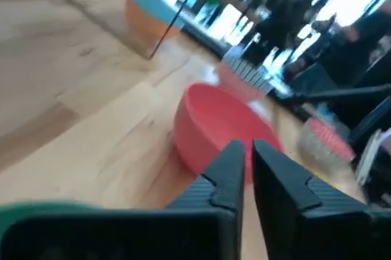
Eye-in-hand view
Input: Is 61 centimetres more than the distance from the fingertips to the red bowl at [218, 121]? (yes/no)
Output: yes
